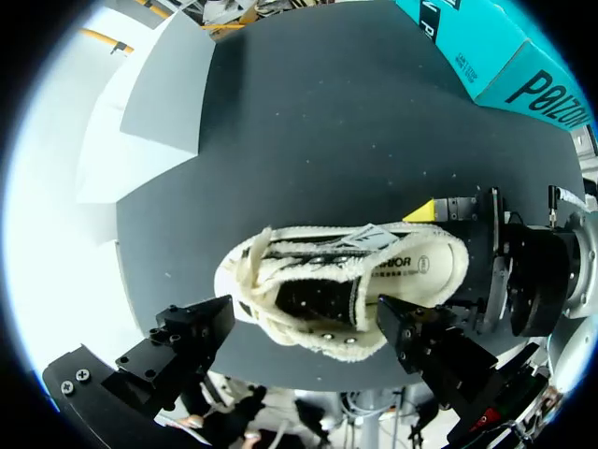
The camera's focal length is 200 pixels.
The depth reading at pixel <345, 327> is 14cm.
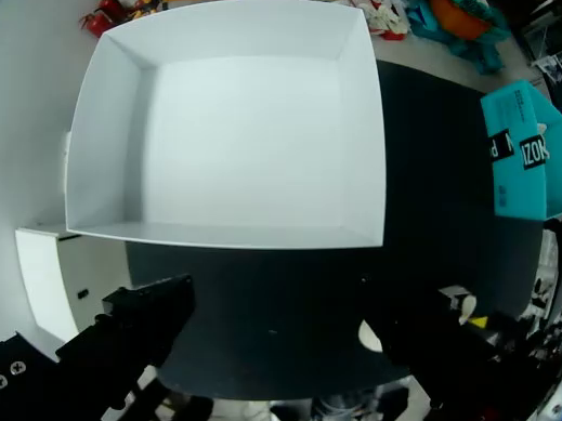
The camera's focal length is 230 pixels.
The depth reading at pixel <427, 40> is 105cm.
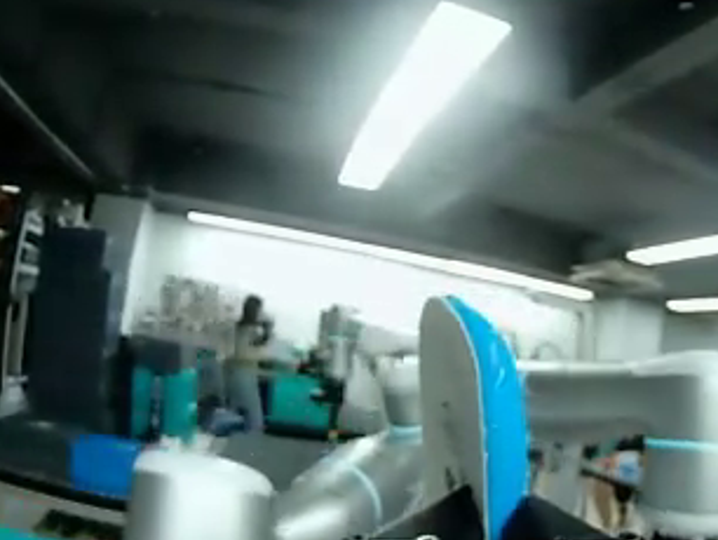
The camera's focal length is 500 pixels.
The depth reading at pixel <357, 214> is 495cm.
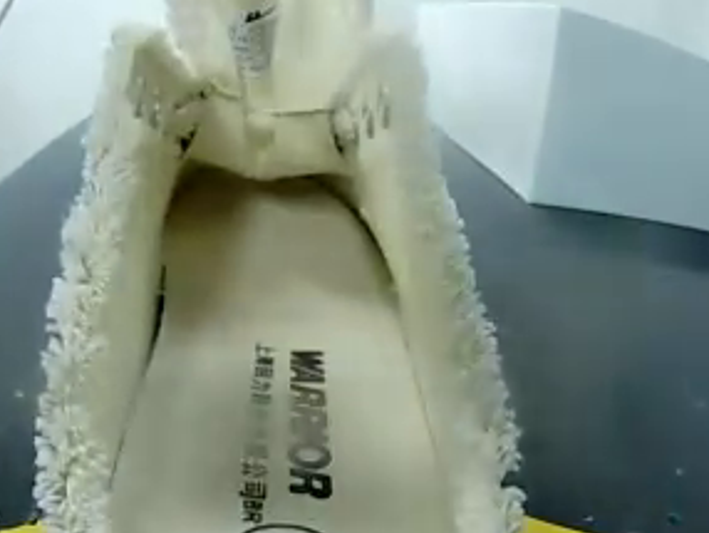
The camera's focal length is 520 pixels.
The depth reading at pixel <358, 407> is 11cm.
